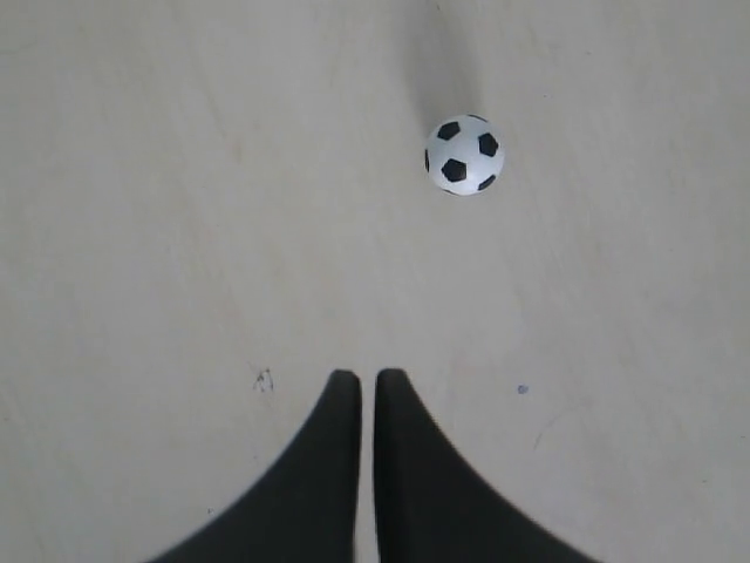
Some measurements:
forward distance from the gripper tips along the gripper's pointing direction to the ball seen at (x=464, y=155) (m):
0.144
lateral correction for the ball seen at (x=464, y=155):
right
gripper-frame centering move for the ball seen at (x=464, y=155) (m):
right by 0.041 / up by 0.026
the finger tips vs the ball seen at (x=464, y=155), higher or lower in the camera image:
lower
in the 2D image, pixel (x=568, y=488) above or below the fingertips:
below
